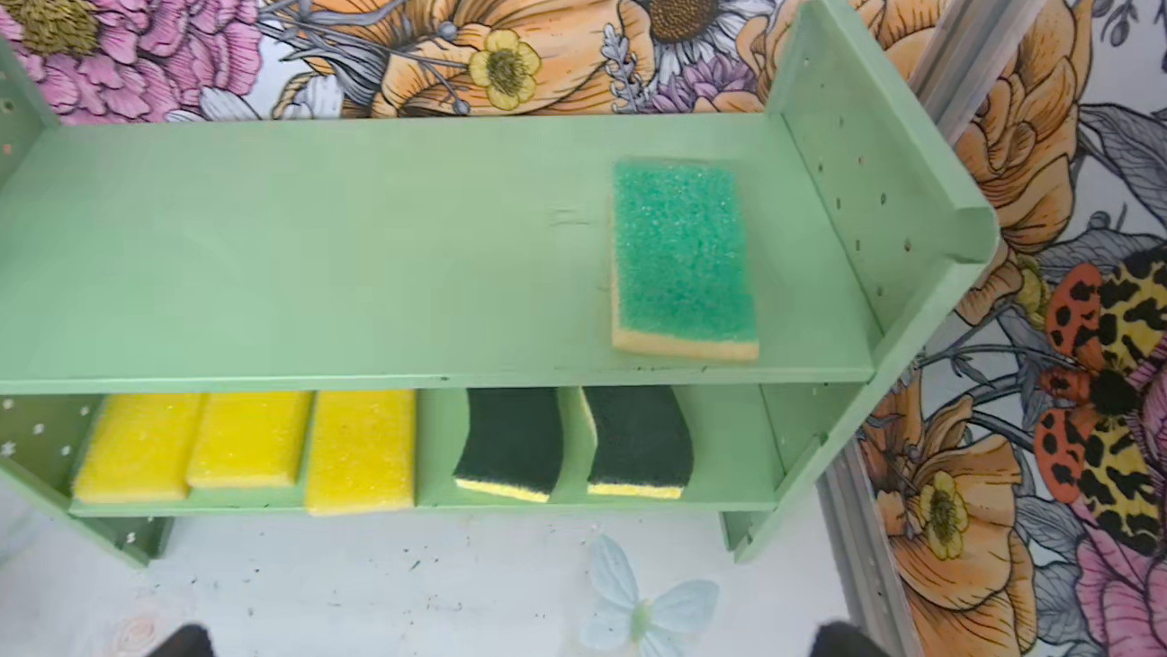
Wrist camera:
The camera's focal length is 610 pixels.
**Question:** Splitting the image with a vertical line between the teal-topped sponge and the thick yellow sponge block at (142, 439), is the thick yellow sponge block at (142, 439) in the left or right part?
**Answer:** left

**Question:** With y growing downward, would a filter keeping objects whose y is greater than the y of the teal-topped sponge keep the thick yellow sponge block at (142, 439)?
**Answer:** yes

**Question:** To crop the thick yellow sponge block at (142, 439) out of the photo while keeping the teal-topped sponge, which edge should you trim from: bottom or top?
**Answer:** bottom

**Question:** Which way could the thick yellow sponge block at (142, 439) slide in the image and risk hitting the teal-topped sponge, left or right?
**Answer:** right

